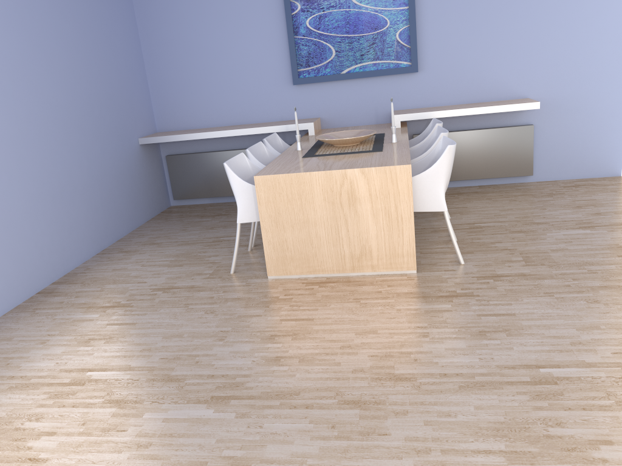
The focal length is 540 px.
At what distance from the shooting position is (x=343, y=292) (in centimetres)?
334

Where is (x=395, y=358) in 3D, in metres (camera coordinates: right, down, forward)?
(0.40, 0.59, 2.54)

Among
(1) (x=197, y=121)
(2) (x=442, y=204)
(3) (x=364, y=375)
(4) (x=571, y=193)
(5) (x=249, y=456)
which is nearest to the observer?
(5) (x=249, y=456)

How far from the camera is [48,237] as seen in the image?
4059mm

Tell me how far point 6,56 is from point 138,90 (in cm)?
188

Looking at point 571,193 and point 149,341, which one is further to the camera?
point 571,193

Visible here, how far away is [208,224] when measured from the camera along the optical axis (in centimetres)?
524

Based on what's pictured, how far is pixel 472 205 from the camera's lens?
4878 mm

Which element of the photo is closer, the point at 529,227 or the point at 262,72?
the point at 529,227

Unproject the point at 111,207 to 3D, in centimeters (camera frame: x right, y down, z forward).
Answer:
(-183, -23, 494)

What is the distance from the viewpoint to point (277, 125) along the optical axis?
208 inches

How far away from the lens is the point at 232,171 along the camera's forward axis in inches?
144

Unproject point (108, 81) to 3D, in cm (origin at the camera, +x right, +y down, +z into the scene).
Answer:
(-188, -141, 501)

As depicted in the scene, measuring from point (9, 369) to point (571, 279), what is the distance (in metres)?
3.17

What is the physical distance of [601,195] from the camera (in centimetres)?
478

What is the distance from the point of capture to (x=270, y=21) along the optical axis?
5.40 m

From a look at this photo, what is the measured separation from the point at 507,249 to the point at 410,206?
869 mm

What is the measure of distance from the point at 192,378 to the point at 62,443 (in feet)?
1.97

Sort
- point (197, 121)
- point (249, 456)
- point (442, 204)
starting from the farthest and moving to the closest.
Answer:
1. point (197, 121)
2. point (442, 204)
3. point (249, 456)

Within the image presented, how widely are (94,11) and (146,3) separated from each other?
2.73ft

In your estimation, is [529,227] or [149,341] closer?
[149,341]

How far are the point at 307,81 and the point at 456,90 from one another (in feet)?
4.89

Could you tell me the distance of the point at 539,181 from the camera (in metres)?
5.48
